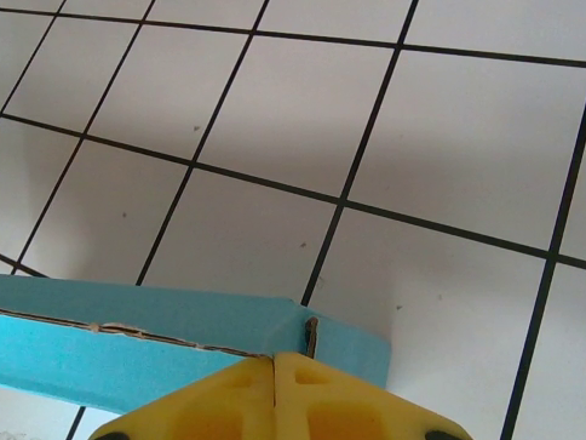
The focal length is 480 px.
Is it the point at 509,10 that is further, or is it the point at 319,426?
the point at 509,10

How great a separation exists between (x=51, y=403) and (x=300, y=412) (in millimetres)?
257

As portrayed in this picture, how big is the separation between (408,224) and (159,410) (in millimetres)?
190

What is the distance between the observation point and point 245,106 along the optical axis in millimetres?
297

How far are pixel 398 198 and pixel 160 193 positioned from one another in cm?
14.5

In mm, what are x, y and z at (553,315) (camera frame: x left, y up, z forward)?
(-110, -40, 210)

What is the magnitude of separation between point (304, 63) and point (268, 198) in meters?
0.090

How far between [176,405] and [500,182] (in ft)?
0.677

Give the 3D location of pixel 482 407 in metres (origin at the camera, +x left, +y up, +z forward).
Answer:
(-0.079, -0.078, 0.206)

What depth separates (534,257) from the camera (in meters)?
0.220

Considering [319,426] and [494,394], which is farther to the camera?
[494,394]

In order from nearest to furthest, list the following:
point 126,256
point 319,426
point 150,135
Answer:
point 319,426, point 126,256, point 150,135

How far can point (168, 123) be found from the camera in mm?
312

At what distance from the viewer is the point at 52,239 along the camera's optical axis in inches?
12.19

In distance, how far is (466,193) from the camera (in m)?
0.238

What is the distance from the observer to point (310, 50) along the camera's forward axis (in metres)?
0.296

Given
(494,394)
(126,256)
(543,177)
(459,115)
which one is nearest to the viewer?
(494,394)

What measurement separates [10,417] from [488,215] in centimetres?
28.8

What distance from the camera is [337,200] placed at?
0.257 meters

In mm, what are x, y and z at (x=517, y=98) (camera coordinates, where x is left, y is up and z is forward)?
(-113, 61, 246)

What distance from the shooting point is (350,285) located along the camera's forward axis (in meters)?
0.240

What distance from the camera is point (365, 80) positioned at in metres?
0.277

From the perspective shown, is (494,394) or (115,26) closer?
(494,394)
